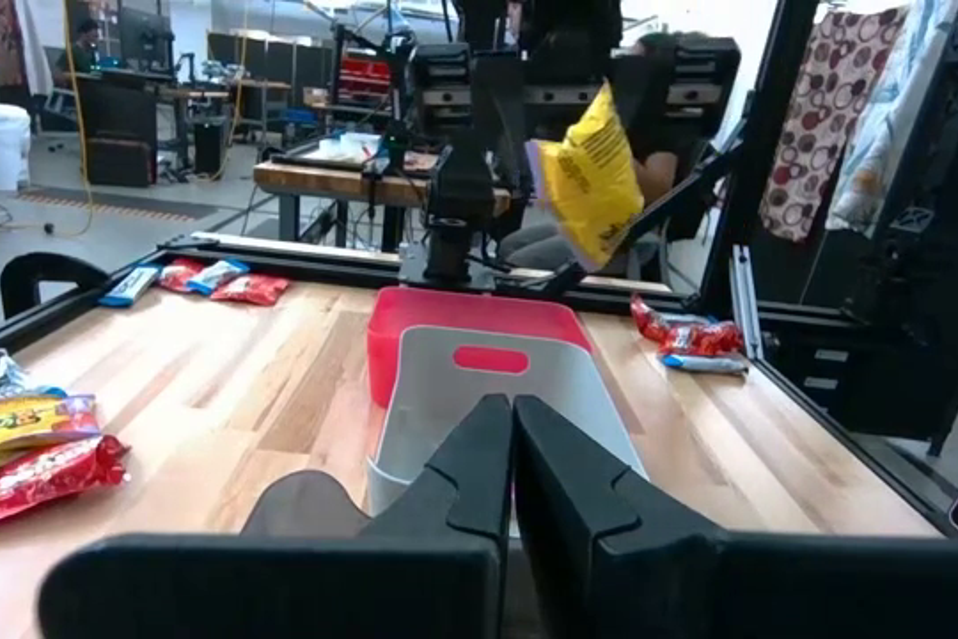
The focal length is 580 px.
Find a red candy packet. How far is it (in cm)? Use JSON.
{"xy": [256, 290], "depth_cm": 67.8}
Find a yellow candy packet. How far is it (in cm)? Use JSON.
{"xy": [20, 423], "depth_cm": 36.8}
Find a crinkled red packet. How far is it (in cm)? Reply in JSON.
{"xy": [75, 467], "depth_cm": 33.5}
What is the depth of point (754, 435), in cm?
50.0
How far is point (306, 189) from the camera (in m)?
1.73
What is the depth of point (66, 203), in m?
4.27
